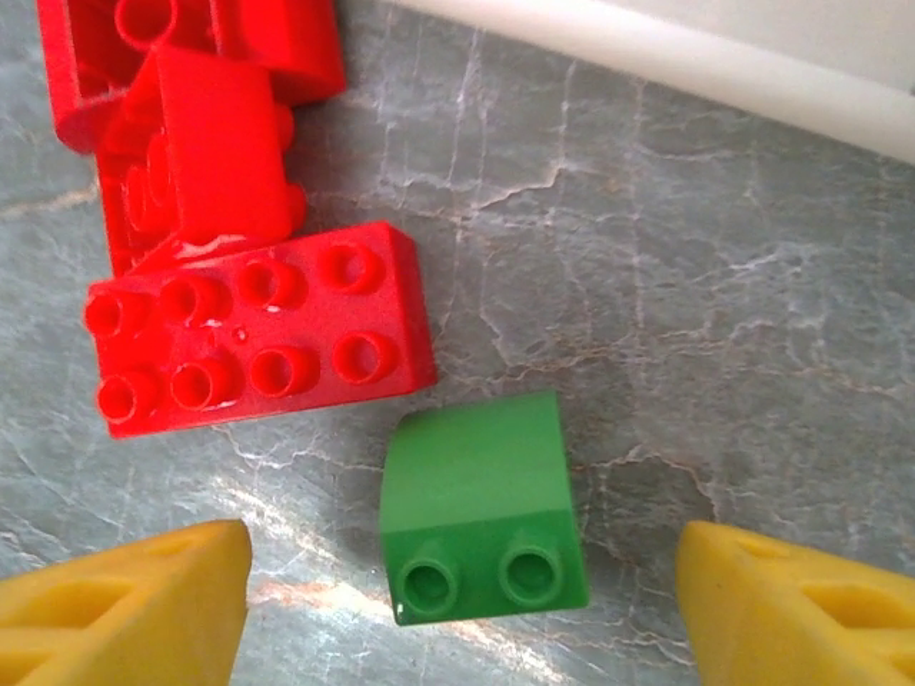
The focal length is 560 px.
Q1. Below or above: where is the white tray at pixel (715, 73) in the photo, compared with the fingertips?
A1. In the photo, the white tray at pixel (715, 73) is above the fingertips.

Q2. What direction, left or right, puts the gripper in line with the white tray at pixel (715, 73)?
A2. From what I can see, right.

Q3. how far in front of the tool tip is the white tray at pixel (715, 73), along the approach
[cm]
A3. 2.2 centimeters more.

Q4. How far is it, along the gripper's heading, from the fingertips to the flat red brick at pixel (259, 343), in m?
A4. Close to 0.024 meters.

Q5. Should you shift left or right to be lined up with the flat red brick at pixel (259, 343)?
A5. From what I can see, left.

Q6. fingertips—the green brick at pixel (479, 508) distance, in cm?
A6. 1.0 centimeters, roughly.

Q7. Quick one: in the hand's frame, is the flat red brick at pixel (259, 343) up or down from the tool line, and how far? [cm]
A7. Shift 2.6 centimeters up.

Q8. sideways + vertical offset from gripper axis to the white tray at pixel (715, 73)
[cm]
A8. Move 3.7 centimeters right and 7.2 centimeters up.

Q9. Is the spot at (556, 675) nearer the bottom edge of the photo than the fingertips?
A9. Yes.

